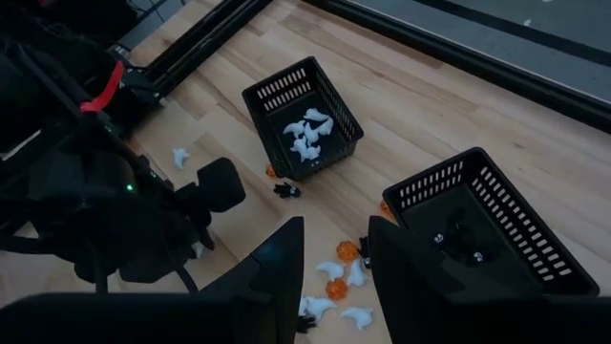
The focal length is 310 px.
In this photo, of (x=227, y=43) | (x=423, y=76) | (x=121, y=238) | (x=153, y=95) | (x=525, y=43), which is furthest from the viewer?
(x=525, y=43)

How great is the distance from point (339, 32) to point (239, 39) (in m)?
0.188

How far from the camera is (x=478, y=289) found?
0.059m

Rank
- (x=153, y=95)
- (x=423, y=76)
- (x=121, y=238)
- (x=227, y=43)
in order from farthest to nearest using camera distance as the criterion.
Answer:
(x=227, y=43)
(x=153, y=95)
(x=423, y=76)
(x=121, y=238)

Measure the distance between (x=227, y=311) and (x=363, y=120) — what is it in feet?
1.358

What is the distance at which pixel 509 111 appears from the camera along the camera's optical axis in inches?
15.15

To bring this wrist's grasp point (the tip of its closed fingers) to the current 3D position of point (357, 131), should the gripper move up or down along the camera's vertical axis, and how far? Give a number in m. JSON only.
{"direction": "up", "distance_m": 0.067}

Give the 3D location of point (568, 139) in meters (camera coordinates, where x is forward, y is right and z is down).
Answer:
(0.353, 0.298, -0.038)

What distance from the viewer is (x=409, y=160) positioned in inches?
15.33

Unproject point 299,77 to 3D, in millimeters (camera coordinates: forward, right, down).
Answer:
(451, -10, -136)

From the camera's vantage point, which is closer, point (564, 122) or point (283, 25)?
point (564, 122)

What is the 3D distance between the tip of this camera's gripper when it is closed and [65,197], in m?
0.176

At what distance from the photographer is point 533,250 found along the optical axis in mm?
295

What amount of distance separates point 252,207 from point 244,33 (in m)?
0.349

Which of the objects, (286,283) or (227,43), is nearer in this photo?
(286,283)

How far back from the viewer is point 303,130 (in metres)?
0.436

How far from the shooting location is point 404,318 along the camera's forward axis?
78 millimetres

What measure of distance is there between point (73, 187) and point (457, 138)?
0.388 meters

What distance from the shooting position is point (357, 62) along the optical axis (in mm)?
480

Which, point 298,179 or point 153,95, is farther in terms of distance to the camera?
point 153,95

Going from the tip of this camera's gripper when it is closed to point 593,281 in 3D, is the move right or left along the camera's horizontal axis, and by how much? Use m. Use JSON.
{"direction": "right", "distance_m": 0.218}

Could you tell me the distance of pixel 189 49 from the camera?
587 mm

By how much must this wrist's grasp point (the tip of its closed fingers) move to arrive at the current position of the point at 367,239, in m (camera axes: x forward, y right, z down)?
(0.242, 0.058, 0.056)

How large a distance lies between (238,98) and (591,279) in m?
0.474

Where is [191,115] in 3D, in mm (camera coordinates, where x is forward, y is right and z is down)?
(519, -190, -96)

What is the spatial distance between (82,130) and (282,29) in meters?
0.426

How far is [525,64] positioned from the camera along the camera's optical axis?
4.593 ft
